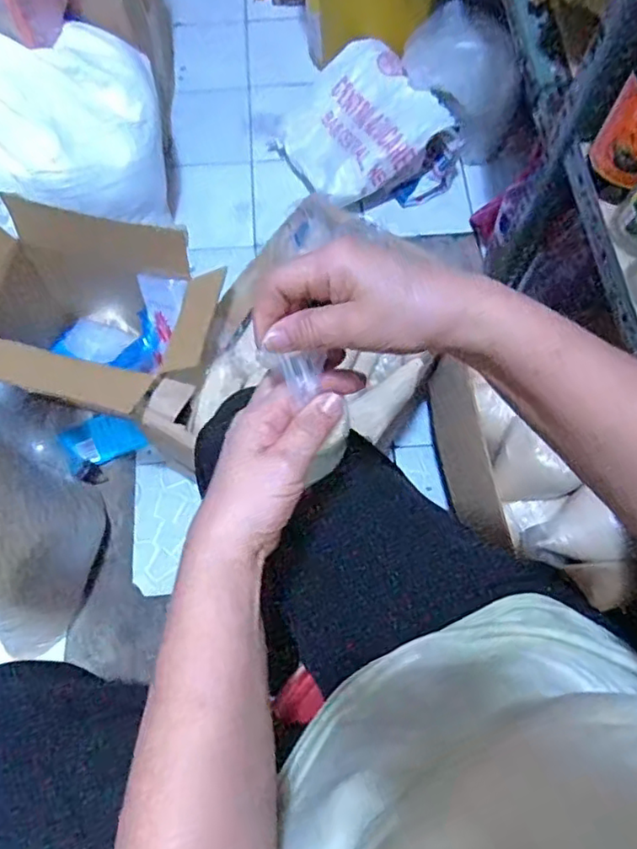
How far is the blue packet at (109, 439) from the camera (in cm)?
96.9
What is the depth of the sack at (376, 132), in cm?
111.4
